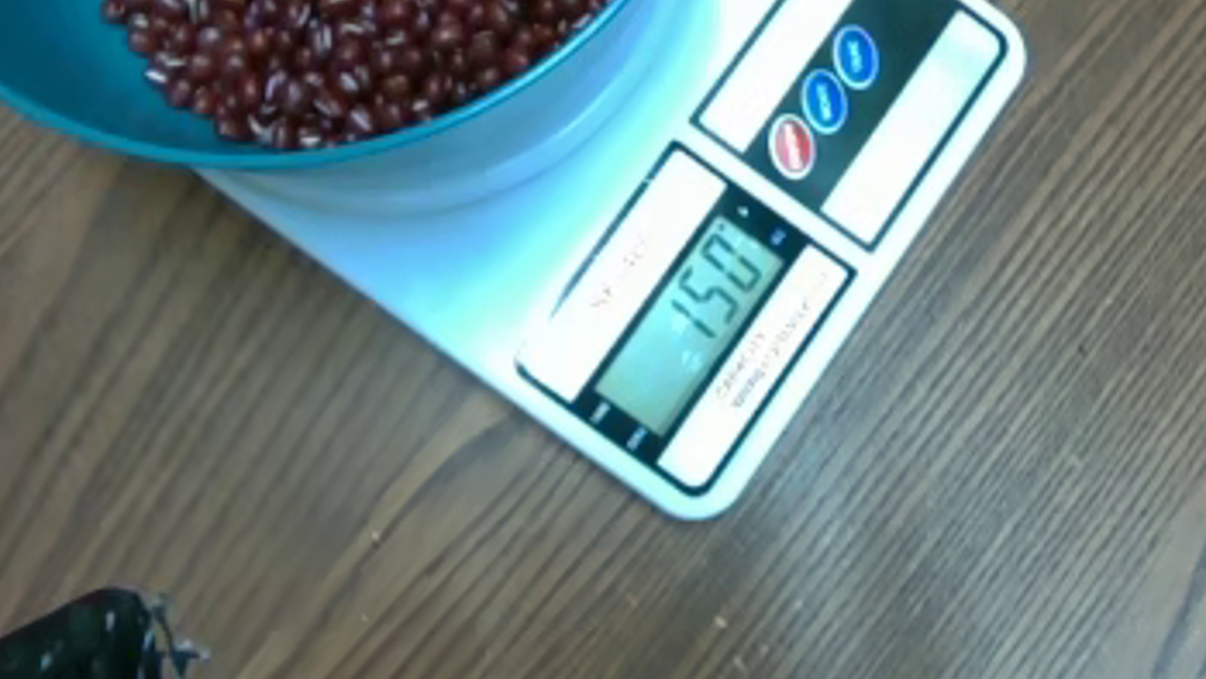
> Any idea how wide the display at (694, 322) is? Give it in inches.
0.8 in
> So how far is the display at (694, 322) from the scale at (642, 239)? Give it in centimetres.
2.3 cm
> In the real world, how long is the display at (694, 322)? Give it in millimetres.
51 mm
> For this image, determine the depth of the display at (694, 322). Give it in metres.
0.270 m
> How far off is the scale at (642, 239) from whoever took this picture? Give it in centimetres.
27.0 cm
